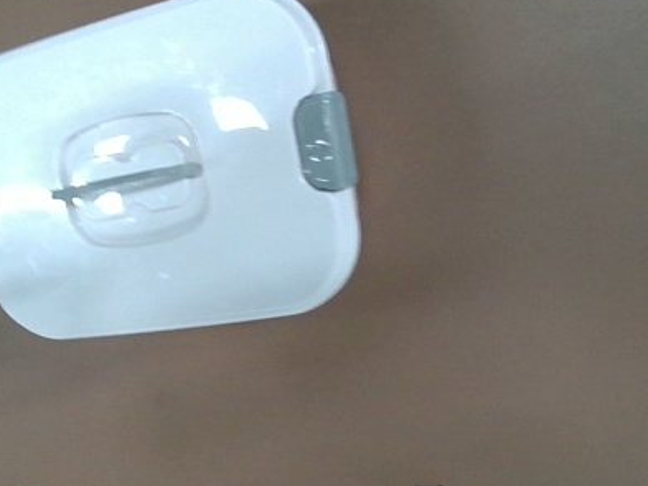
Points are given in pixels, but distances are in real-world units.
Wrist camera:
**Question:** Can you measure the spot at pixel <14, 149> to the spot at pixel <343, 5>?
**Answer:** 30.5 centimetres

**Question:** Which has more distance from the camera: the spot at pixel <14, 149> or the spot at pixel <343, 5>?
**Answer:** the spot at pixel <343, 5>

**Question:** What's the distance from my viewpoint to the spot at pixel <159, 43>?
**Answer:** 45.1 centimetres

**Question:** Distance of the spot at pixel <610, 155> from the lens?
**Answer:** 54.3 centimetres

